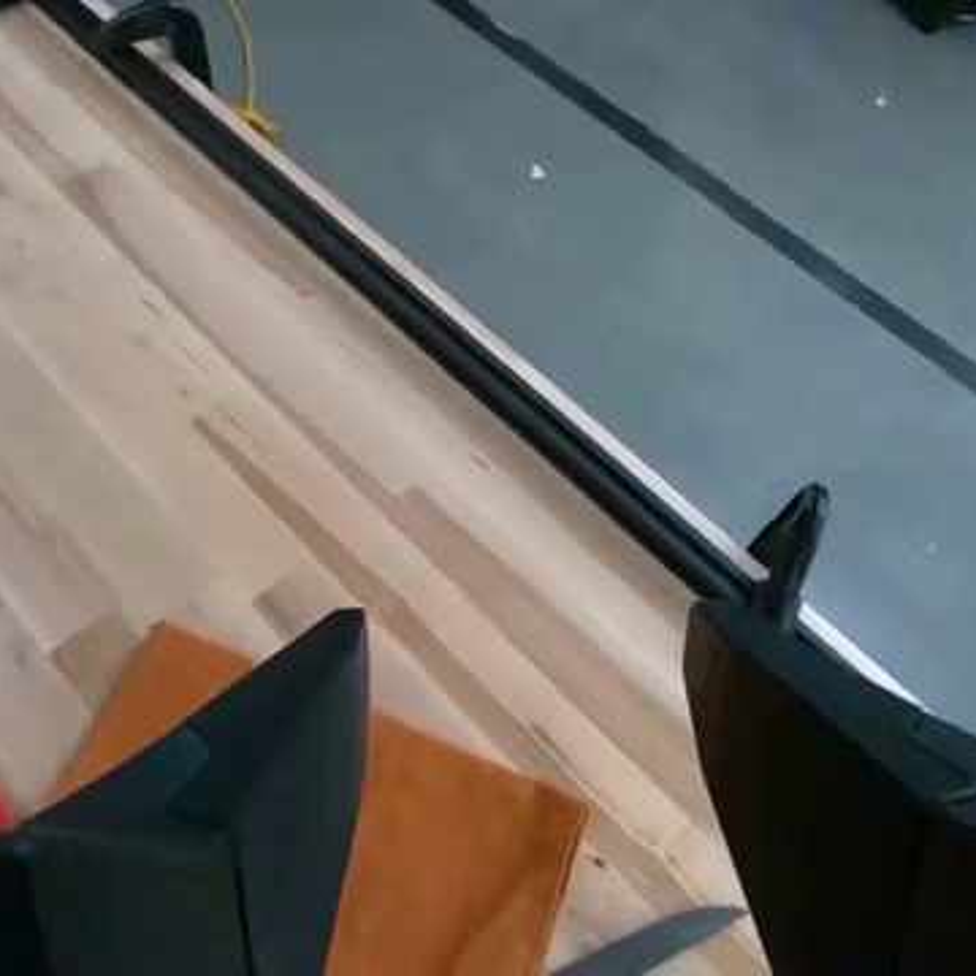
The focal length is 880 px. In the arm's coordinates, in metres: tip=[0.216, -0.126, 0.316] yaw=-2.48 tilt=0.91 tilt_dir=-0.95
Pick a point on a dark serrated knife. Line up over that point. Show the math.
Dark serrated knife: pixel (671, 936)
Spot straight below the gripper: (429, 914)
Error right in the image ≈ 0.110 m
Error up in the image ≈ -0.007 m
Image right, in the arm's axes = (cos(yaw), sin(yaw)) = (cos(-2.48), sin(-2.48)) = (-0.789, -0.614)
Image up, in the arm's axes = (-sin(yaw), cos(yaw)) = (0.614, -0.789)
Move = error right × image right + error up × image up = 0.110 × (-0.789, -0.614) + (-0.007) × (0.614, -0.789) = (-0.091, -0.062) m
New position = tip + move = (0.216, -0.126) + (-0.091, -0.062) = (0.125, -0.188) m
Distance to move = √((-0.091)² + (-0.062)²) = 0.110 m
Lined up to begin with (within 0.02 m)? 0.110 ≥ 0.02, so no
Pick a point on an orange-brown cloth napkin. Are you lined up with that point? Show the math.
Orange-brown cloth napkin: pixel (470, 830)
Spot straight below the gripper: (429, 914)
Error right in the image ≈ 0.018 m
Error up in the image ≈ 0.036 m
Image right, in the arm's axes = (cos(yaw), sin(yaw)) = (cos(-2.48), sin(-2.48)) = (-0.789, -0.614)
Image up, in the arm's axes = (-sin(yaw), cos(yaw)) = (0.614, -0.789)
Move = error right × image right + error up × image up = 0.018 × (-0.789, -0.614) + 0.036 × (0.614, -0.789) = (0.008, -0.039) m
New position = tip + move = (0.216, -0.126) + (0.008, -0.039) = (0.224, -0.165) m
Distance to move = √(0.008² + (-0.039)²) = 0.040 m
Lined up (within 0.02 m)? 0.040 ≥ 0.02, so no
